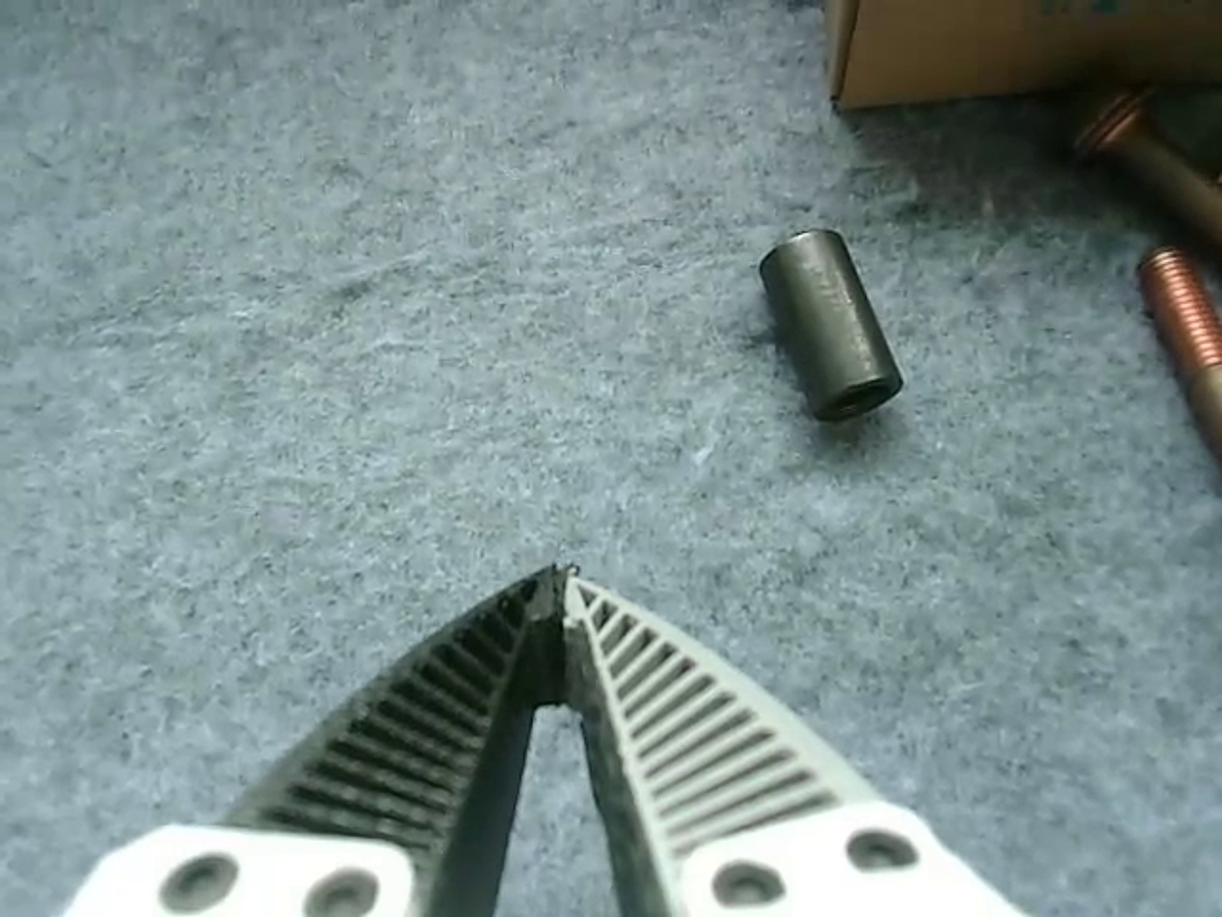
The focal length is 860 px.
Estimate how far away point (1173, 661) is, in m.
0.15
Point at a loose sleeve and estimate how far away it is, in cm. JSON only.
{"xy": [831, 321], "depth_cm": 16.3}
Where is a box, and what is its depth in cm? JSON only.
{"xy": [993, 50], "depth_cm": 17.3}
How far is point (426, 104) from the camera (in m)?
0.21
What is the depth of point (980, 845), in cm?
14.6
